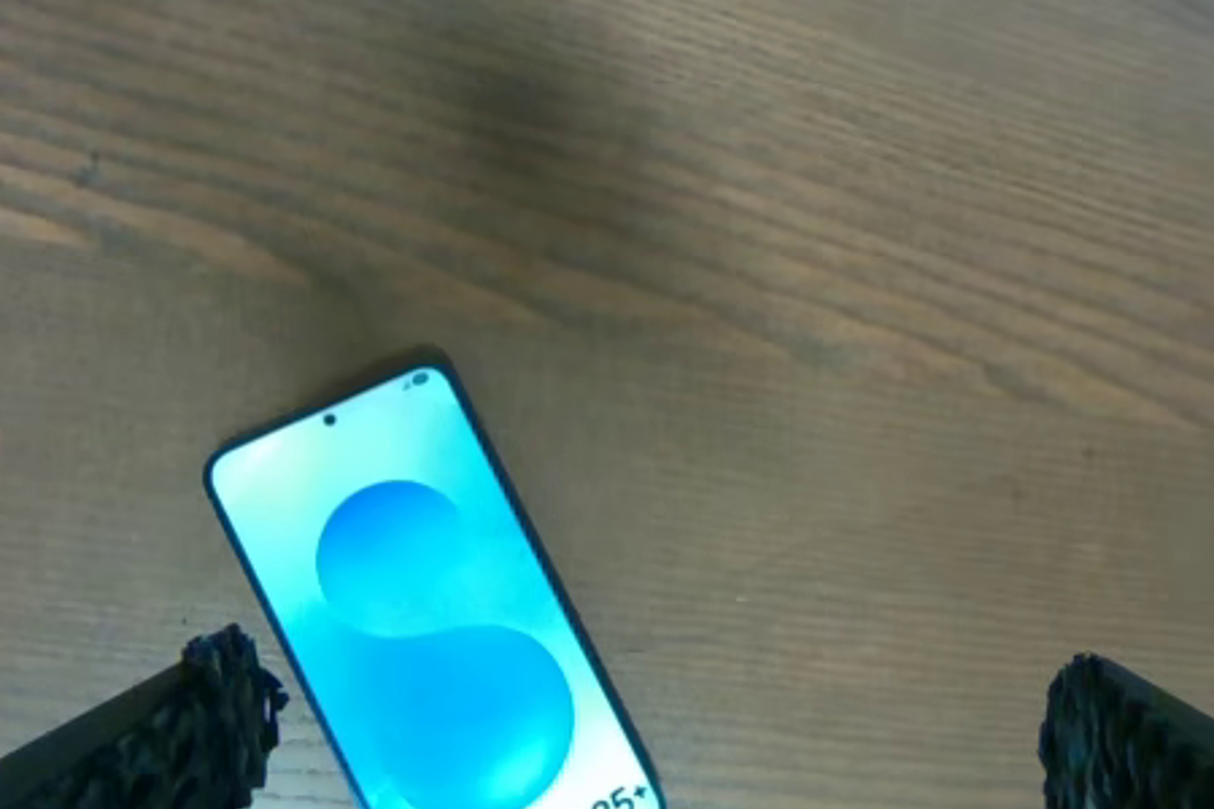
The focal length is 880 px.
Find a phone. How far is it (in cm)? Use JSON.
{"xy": [370, 513], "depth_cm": 25.3}
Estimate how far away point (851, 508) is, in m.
0.306
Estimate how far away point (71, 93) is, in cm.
26.0
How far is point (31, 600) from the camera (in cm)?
23.3
